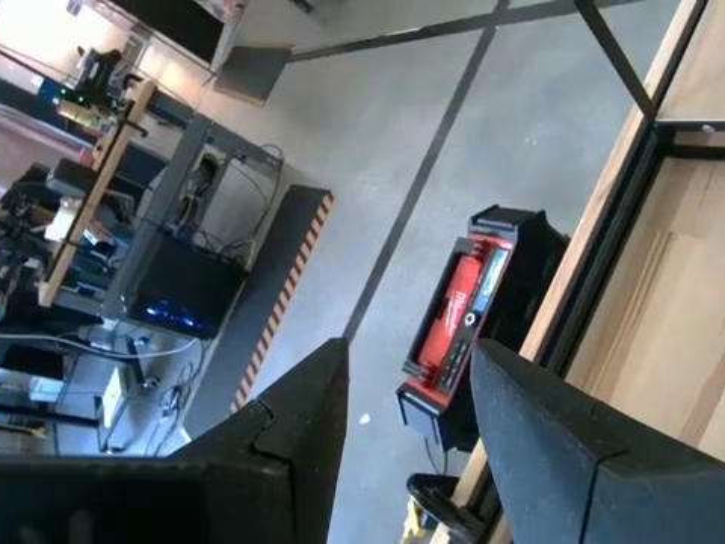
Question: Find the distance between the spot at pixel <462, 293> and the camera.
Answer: 1.084 m

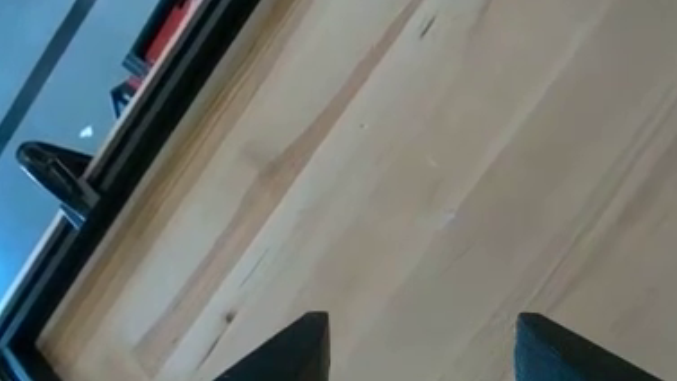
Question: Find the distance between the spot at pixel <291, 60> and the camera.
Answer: 0.360 m

